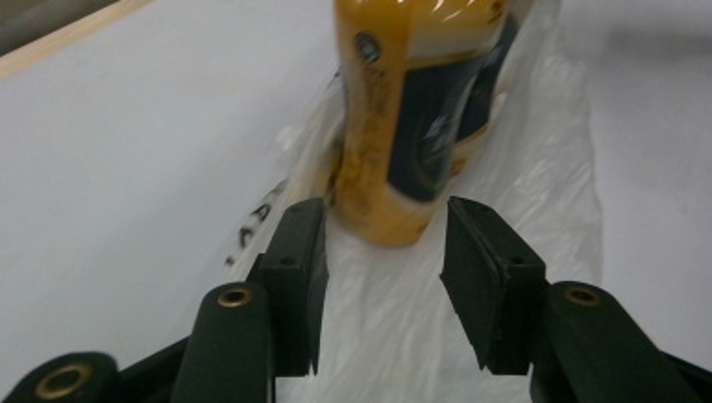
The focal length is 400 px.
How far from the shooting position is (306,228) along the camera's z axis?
0.294 feet

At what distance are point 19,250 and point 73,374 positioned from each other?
8.23 inches

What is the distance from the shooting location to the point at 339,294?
0.201 metres

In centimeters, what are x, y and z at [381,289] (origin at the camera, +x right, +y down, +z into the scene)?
(1.3, 4.5, 20.5)

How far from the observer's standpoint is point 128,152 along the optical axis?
25.7 centimetres

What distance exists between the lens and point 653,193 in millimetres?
254

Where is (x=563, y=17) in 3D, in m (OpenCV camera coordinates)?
(0.200, -0.178, 0.391)

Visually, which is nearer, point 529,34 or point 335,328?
point 335,328

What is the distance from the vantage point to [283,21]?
36.9 cm

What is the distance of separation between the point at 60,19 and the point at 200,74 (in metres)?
1.295

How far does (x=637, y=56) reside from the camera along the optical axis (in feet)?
1.158

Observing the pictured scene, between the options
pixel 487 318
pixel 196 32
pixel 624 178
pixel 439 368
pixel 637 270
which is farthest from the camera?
pixel 196 32

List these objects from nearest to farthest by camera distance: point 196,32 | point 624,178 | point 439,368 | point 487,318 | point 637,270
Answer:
point 487,318 < point 439,368 < point 637,270 < point 624,178 < point 196,32

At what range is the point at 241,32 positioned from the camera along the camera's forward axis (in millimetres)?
354

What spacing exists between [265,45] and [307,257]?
0.310 metres

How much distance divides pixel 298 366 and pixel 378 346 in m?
0.120

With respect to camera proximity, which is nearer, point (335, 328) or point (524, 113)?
point (335, 328)

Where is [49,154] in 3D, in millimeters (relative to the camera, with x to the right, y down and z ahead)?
(-198, -30, 253)

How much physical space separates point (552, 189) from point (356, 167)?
0.143 m

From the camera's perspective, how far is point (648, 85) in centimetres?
32.5

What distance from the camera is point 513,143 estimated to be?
28.0 cm

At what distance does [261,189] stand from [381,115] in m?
0.117

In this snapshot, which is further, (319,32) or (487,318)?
(319,32)
